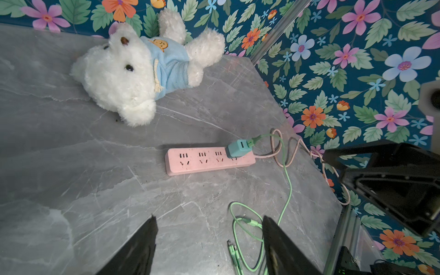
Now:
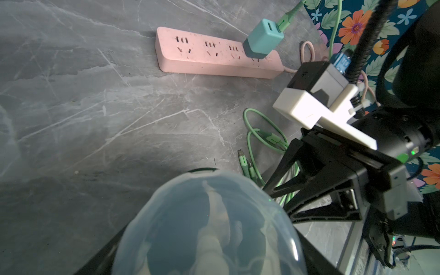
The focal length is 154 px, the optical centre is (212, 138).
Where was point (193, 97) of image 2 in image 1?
[188, 191]
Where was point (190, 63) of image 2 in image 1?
[188, 171]
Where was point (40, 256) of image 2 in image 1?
out of view
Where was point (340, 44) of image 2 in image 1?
[303, 125]
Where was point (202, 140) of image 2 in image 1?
[193, 228]
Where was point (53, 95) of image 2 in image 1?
[97, 206]
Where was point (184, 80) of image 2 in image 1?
[183, 179]
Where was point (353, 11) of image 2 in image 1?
[309, 105]
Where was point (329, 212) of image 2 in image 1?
out of view
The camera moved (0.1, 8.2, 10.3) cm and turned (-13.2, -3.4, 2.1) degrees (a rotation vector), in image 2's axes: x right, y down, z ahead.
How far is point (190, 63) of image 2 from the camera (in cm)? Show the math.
Same point in image 1: (188, 171)
Lens distortion: small, but non-square pixels can throw off triangulation
Depth ≈ 20.1 cm
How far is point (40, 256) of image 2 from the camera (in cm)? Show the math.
Same point in image 1: out of view, so can't triangulate
Depth ≈ 11.5 cm
